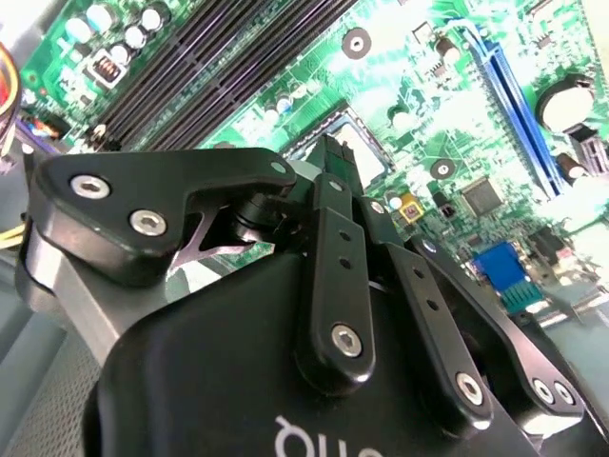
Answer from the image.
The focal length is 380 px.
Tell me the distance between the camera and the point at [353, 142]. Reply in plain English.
Maybe 0.170m.
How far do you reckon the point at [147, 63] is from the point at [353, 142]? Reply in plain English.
0.091m
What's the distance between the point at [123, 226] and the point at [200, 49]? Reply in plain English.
It's about 0.100m.
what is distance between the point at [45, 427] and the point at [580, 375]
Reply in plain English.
Approximately 0.242m.
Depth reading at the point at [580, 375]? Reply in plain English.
Close to 0.167m.
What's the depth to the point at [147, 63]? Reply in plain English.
Estimated at 0.148m.
